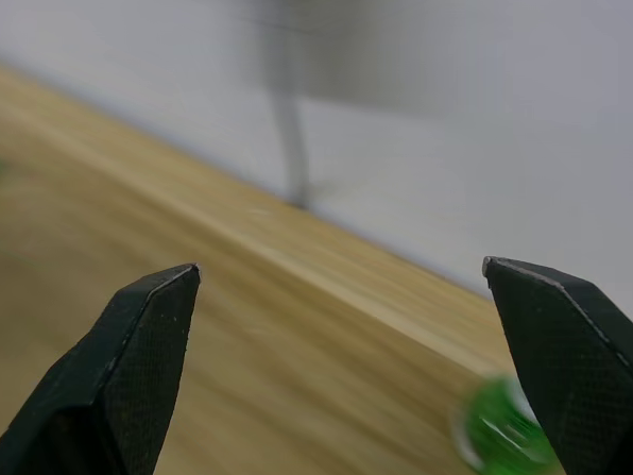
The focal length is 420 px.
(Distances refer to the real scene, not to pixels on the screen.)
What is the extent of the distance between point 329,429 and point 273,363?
0.143 feet

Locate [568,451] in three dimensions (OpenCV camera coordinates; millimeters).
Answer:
(43, 36, 71)

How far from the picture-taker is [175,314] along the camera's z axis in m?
0.086

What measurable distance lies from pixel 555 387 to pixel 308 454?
0.463 ft

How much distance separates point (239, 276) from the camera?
0.845ft

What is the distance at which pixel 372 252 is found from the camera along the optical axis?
0.277 meters

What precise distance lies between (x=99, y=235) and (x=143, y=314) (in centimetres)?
23.6

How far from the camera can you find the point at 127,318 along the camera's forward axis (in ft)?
0.231

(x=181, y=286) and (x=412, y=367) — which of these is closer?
(x=181, y=286)

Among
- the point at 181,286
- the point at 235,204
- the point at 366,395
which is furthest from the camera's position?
the point at 235,204

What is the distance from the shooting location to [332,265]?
26.8 cm

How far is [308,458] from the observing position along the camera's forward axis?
18.7 centimetres

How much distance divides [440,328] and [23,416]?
0.706 ft

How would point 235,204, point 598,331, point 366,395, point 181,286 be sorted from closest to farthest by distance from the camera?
point 598,331
point 181,286
point 366,395
point 235,204

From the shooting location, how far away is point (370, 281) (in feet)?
0.853

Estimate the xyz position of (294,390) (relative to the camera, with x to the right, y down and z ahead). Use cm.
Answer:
(-1.1, 7.7, 20.9)

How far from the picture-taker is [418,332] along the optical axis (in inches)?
9.31

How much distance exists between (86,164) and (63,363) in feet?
1.043

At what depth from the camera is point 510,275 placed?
9.5 cm

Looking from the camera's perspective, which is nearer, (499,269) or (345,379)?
(499,269)

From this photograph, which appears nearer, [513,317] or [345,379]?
[513,317]

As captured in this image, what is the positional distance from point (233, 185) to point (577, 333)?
27.5 cm

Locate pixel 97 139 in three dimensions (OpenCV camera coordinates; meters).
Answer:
(-0.192, -0.085, 0.356)
